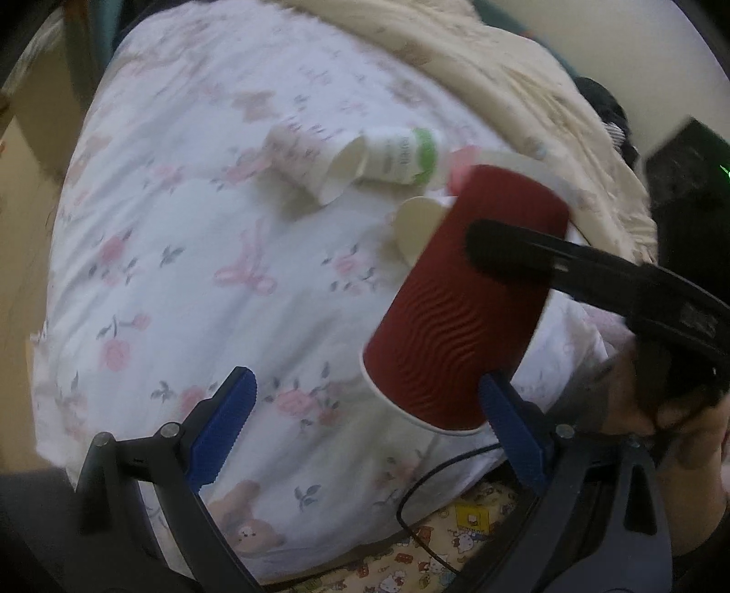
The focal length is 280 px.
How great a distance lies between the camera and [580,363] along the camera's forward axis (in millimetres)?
278

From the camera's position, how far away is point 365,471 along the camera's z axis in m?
0.17

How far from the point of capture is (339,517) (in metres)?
0.15

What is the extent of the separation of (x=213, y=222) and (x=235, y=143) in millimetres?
94

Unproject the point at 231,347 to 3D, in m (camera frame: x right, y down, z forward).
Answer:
(-0.091, 0.037, 0.172)

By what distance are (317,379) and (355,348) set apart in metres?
0.04

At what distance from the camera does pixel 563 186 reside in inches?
4.05

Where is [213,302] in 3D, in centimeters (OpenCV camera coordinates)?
(-10.8, 0.7, 17.7)

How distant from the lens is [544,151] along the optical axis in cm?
38.8

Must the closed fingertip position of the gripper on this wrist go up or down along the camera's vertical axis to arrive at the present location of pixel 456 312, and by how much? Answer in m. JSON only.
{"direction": "up", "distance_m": 0.027}

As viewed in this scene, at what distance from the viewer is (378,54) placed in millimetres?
386

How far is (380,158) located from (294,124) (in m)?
0.09

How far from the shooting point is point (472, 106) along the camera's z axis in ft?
1.35

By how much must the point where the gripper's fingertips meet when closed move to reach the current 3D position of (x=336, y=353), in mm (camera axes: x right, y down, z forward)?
(-22, 10, 73)

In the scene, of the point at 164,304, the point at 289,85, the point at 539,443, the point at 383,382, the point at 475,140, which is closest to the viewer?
the point at 539,443

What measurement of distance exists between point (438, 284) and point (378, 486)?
15.4 centimetres

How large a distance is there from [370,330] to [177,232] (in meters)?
0.18

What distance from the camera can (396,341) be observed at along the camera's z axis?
0.12 metres

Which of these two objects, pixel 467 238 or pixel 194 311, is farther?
pixel 194 311

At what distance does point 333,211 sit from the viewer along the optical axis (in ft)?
0.81

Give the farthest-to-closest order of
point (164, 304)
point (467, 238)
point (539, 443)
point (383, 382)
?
point (164, 304)
point (383, 382)
point (467, 238)
point (539, 443)

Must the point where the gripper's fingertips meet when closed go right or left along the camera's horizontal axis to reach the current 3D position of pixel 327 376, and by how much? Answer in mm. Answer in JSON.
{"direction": "left", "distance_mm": 28}

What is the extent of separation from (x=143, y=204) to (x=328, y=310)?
0.18m

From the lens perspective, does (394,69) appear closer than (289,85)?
No

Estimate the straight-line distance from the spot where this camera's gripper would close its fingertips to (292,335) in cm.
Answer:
8.4

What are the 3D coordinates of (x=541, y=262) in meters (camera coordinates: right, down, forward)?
(0.061, -0.011, 0.085)

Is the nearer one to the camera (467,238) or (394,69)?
(467,238)
